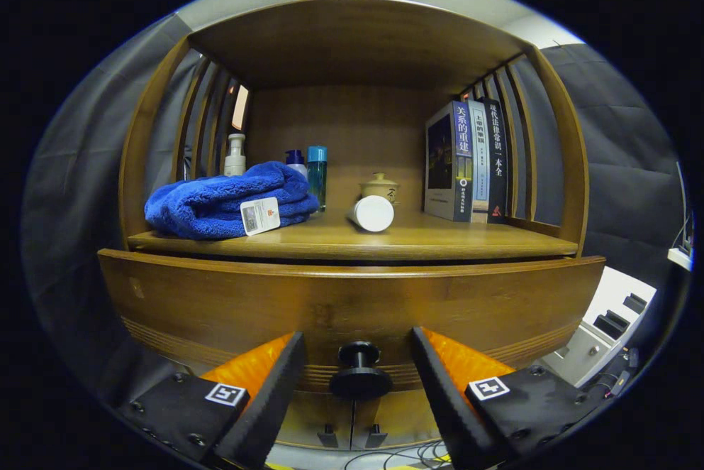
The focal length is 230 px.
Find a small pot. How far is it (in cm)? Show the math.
Location: (379, 187)
Edges: (364, 182), (398, 191)
Span in the image = √((398 − 364)² + (191 − 182)²) = 35 px
Real span ≈ 7.0 cm
Distance from the camera = focal length × real span ÷ span in the image = 230 × 7.0 ÷ 35 = 46.0 cm
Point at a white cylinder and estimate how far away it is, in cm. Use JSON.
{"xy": [369, 214], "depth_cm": 23.5}
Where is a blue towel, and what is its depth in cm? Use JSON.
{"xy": [193, 206], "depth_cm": 15.9}
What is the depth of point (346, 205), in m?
0.55
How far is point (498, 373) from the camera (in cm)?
7.6
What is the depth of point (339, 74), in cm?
42.2
